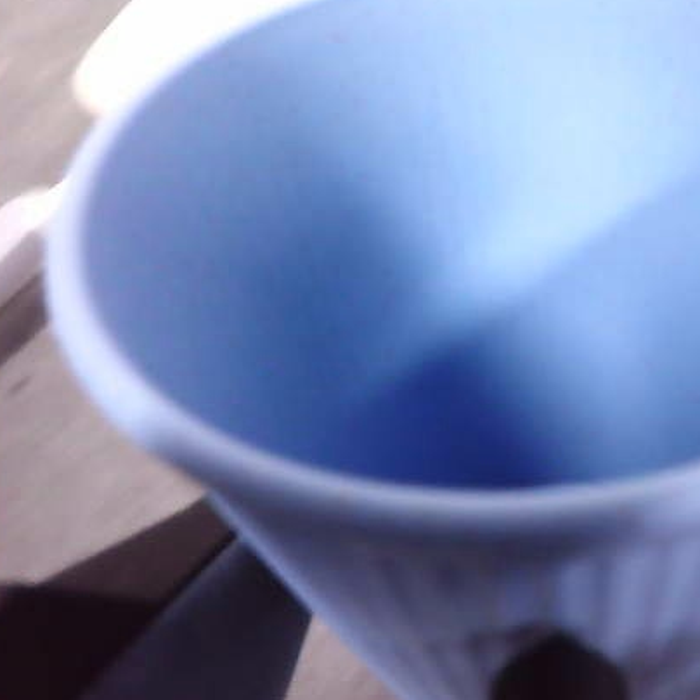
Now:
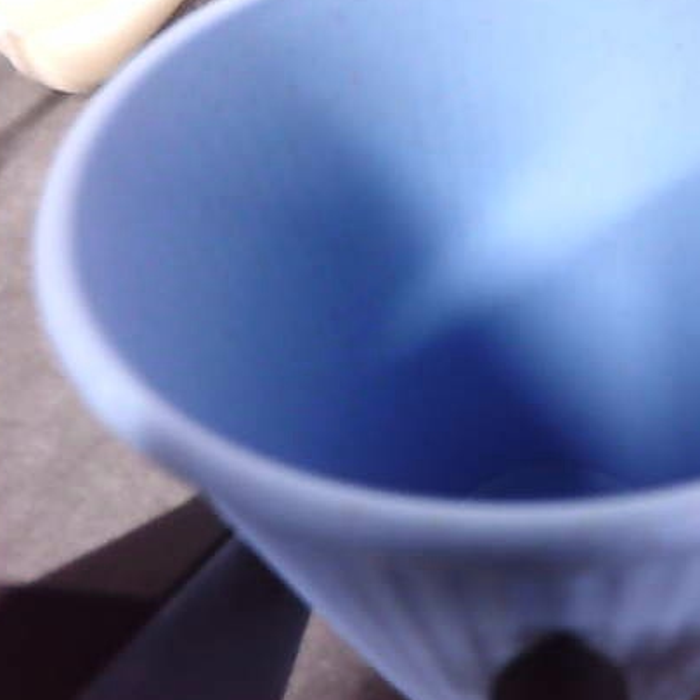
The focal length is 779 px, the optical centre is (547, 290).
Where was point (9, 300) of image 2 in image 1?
hidden
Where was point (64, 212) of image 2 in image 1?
moved
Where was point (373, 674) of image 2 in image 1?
on the gripper
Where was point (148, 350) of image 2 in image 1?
moved
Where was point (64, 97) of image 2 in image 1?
hidden
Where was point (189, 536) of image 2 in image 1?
on the gripper
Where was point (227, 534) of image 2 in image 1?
on the gripper
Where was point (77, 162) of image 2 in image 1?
moved
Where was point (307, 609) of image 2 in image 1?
on the gripper
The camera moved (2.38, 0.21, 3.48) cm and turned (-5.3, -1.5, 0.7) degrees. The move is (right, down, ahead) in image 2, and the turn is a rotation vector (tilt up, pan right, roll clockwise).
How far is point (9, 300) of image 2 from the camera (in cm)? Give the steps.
Match in image 1: hidden, so can't triangulate
Estimated depth ≈ 18.2 cm
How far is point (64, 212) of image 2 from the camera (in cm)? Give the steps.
Match in image 1: it moved, so can't triangulate
Estimated depth ≈ 6.2 cm
